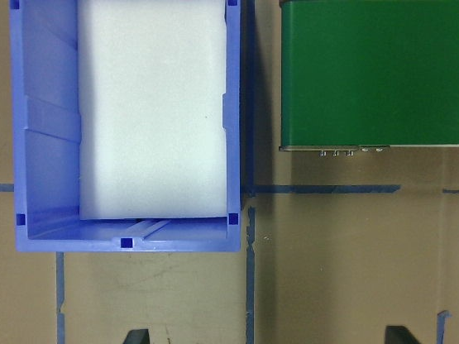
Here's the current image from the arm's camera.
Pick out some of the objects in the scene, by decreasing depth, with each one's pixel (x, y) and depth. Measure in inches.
white foam sheet: [152, 76]; 17.4 in
blue plastic bin: [47, 124]; 14.8 in

